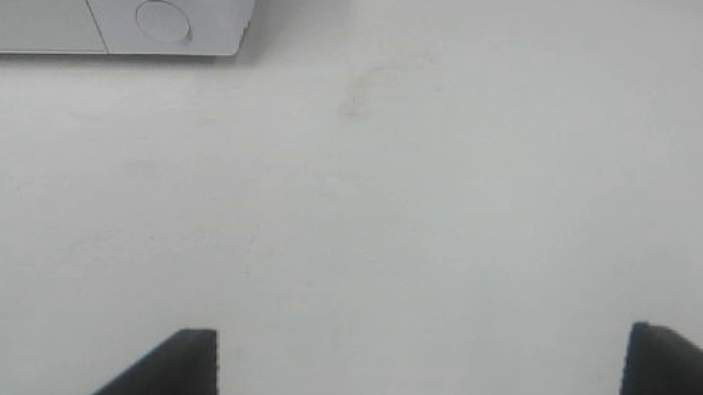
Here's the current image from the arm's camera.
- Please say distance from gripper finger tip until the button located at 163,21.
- 43.4 centimetres.
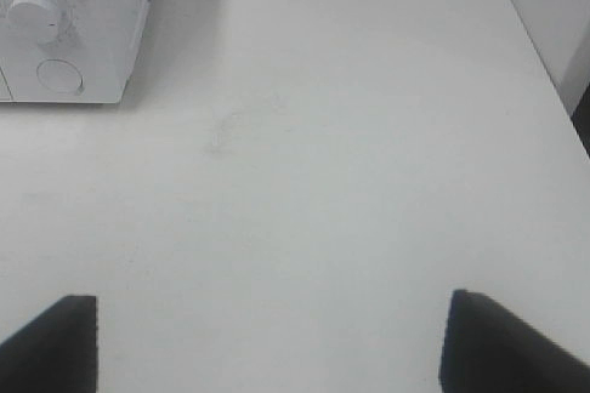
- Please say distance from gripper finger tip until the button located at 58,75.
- 43.6 centimetres.
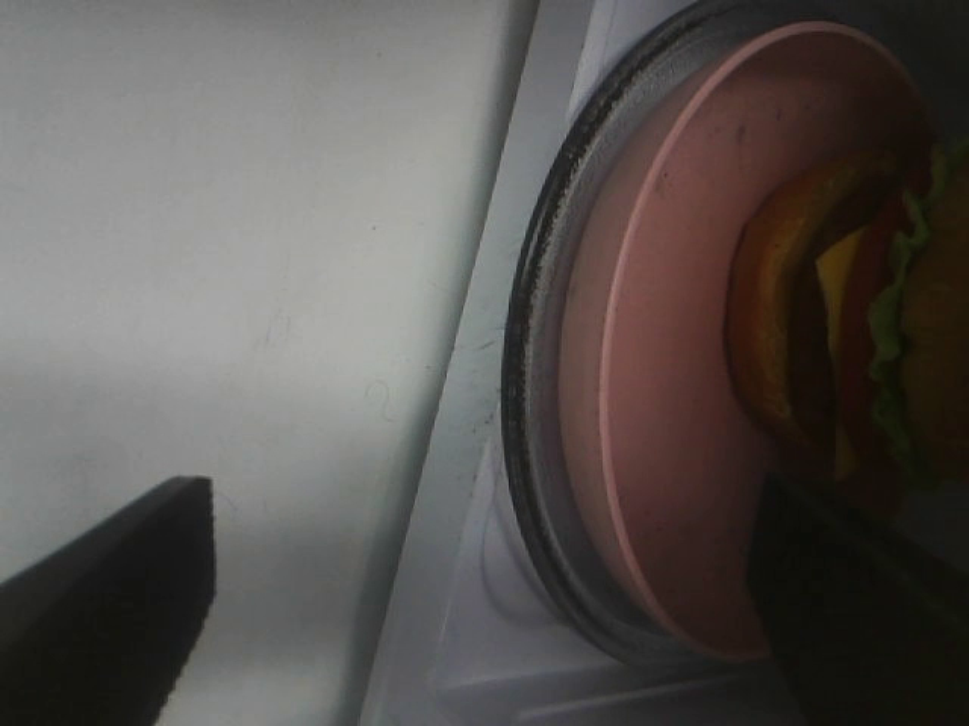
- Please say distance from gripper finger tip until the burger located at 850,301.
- 15.6 centimetres.
